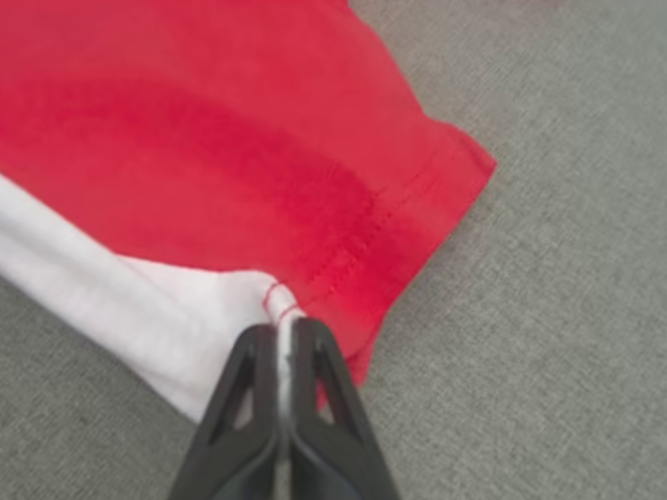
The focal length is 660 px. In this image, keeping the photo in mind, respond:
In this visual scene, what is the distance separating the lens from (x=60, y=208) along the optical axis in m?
0.165

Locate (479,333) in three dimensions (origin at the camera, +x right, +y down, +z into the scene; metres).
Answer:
(0.040, 0.024, 0.187)

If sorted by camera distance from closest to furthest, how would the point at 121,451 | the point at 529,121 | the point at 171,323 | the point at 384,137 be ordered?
1. the point at 171,323
2. the point at 121,451
3. the point at 384,137
4. the point at 529,121

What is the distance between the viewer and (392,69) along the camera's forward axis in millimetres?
211

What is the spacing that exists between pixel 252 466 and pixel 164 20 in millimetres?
159

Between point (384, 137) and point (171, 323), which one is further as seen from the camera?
point (384, 137)

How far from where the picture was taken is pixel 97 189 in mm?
171

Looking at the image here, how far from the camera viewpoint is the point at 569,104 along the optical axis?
0.773 feet

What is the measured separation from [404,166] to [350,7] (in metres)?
0.076

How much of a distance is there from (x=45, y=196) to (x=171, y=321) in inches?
2.32

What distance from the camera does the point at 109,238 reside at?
0.165 meters

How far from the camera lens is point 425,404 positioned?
17.5 centimetres

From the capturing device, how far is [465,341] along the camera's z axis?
0.185 m

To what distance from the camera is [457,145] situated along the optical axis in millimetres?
203

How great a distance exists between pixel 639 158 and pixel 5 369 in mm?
209

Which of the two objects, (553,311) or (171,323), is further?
(553,311)

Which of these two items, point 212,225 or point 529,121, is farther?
point 529,121

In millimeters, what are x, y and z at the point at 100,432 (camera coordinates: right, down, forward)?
(-59, 46, 159)

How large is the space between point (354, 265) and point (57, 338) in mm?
82

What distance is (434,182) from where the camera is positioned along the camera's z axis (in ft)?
0.625

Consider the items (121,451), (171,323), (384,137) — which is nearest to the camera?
(171,323)

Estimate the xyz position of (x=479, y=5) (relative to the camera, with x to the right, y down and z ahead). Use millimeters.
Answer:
(52, -89, 248)
